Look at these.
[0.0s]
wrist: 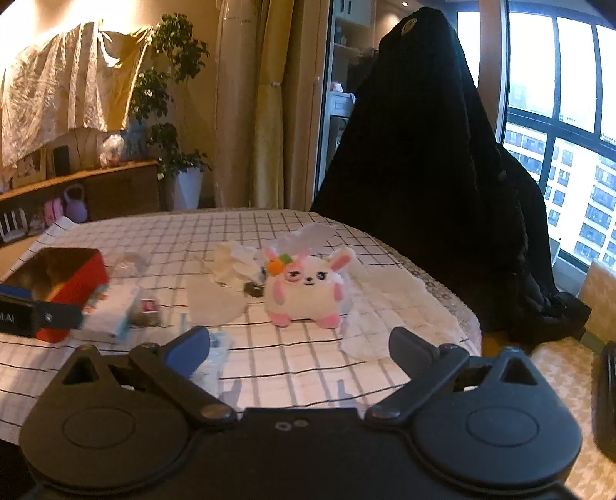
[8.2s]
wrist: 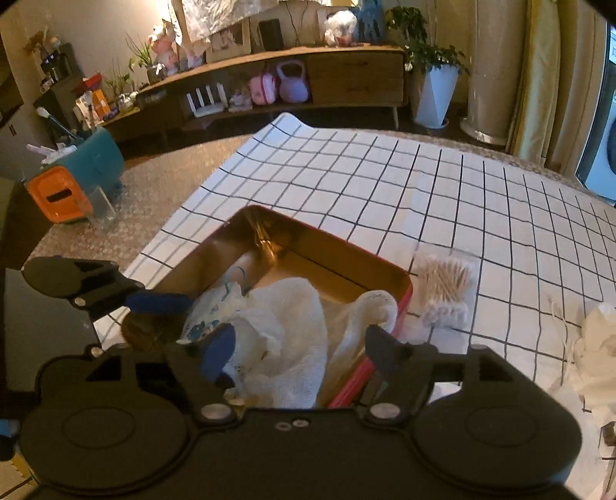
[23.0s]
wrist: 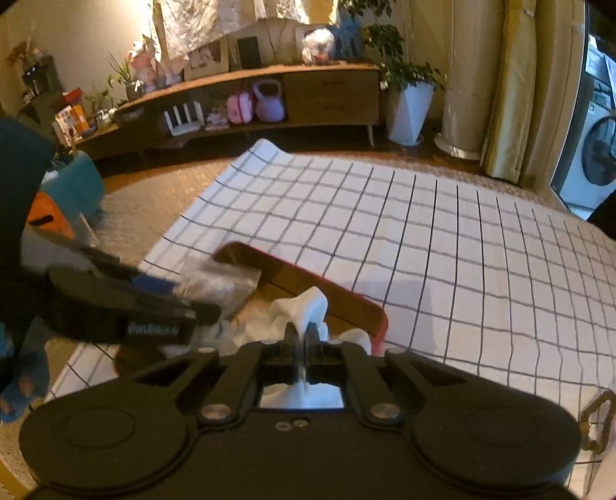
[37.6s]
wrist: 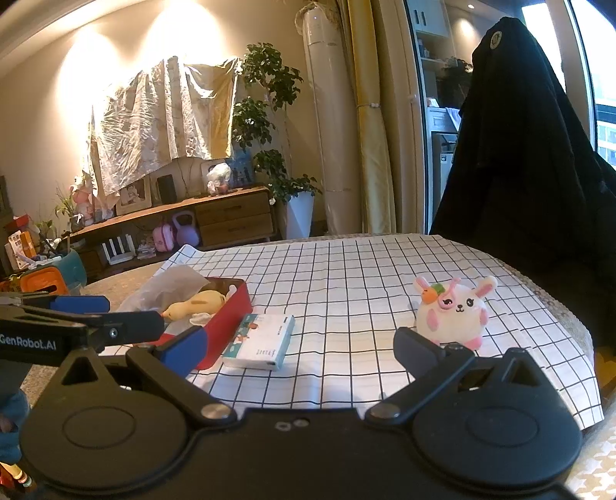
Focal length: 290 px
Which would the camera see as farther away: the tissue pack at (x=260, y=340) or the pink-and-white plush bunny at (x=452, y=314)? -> the tissue pack
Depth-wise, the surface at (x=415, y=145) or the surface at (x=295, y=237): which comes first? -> the surface at (x=415, y=145)
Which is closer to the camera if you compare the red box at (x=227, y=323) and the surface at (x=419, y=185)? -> the red box at (x=227, y=323)
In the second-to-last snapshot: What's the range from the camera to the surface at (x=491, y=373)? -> around 22.5 centimeters
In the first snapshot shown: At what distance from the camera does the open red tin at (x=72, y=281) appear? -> around 32.8 centimeters
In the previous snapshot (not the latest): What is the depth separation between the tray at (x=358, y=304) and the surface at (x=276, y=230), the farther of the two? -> around 15.3 centimeters
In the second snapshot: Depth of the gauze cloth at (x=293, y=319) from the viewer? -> around 19.2 centimeters
